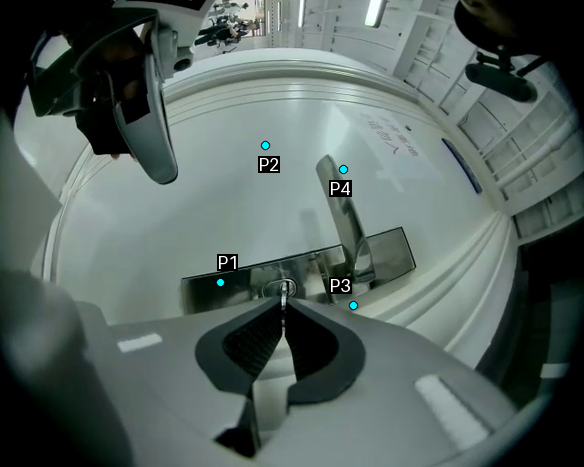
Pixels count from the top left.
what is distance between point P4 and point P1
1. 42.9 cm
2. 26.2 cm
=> 2.
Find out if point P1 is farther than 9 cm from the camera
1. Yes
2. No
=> 1.
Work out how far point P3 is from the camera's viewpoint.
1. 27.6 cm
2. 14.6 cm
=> 2.
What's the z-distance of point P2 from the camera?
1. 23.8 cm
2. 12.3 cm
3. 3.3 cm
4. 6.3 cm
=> 1.
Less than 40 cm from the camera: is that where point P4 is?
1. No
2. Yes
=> 2.
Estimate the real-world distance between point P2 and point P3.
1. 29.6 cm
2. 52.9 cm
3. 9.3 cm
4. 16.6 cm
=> 1.
